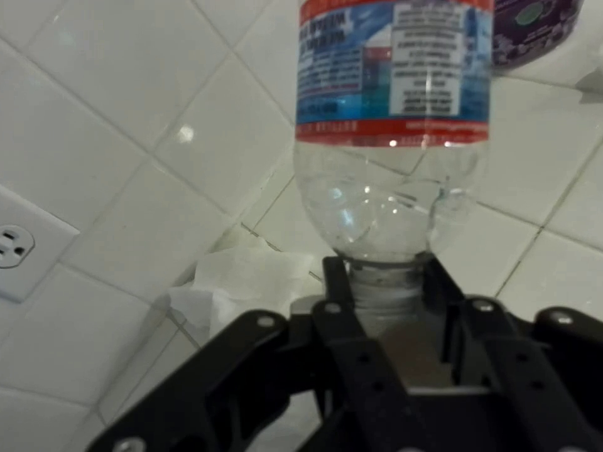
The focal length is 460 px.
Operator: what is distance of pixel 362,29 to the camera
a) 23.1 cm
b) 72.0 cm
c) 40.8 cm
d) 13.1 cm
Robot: d
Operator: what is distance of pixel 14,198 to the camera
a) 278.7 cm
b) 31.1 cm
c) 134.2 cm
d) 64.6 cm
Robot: b
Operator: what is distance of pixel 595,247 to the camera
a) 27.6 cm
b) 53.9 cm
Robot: a
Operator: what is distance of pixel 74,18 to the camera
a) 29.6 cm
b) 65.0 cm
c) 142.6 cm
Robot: a
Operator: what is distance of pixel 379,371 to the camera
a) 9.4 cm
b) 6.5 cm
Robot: a
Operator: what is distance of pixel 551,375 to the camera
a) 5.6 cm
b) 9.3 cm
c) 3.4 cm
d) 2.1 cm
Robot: b
